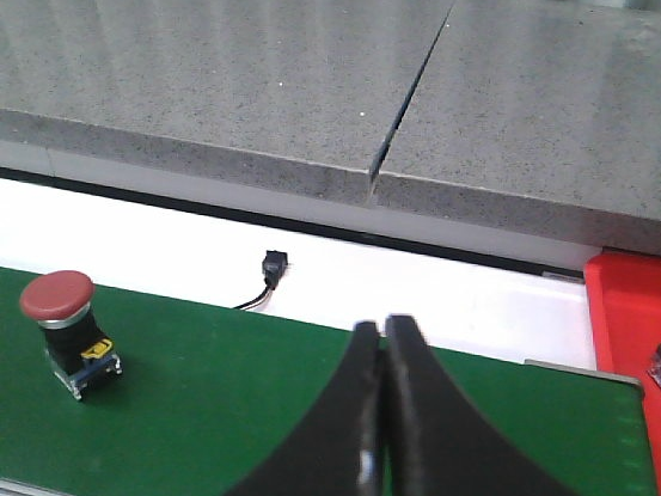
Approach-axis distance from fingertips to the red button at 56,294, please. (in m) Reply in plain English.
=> The approach-axis offset between the TCP and the red button at 56,294 is 0.193 m.
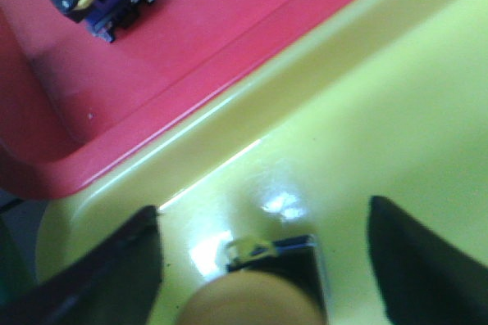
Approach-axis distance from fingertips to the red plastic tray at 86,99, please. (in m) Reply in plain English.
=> The approach-axis offset between the TCP and the red plastic tray at 86,99 is 0.082 m.
